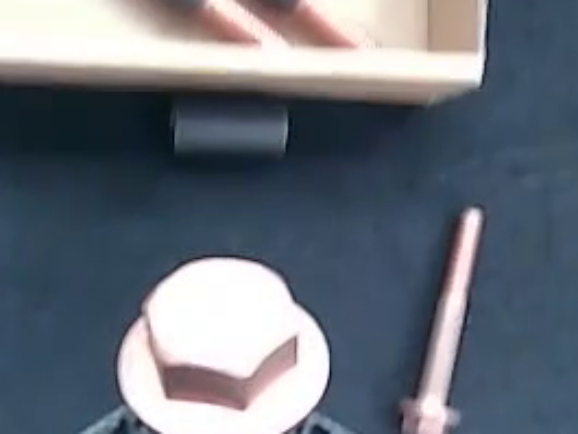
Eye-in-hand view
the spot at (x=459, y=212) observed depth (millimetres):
321
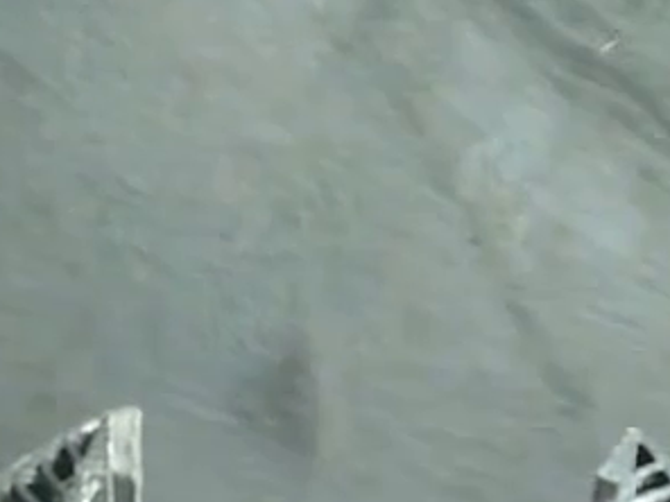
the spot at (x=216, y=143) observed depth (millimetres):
175
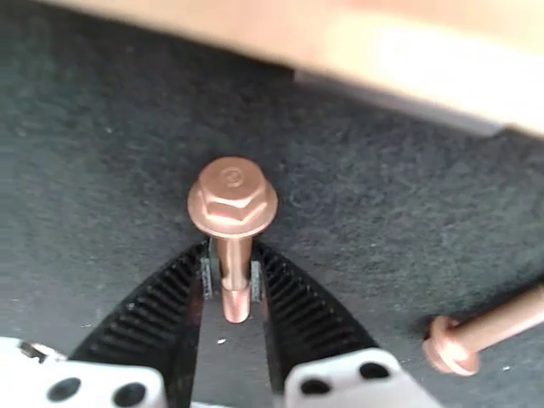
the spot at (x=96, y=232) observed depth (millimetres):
136
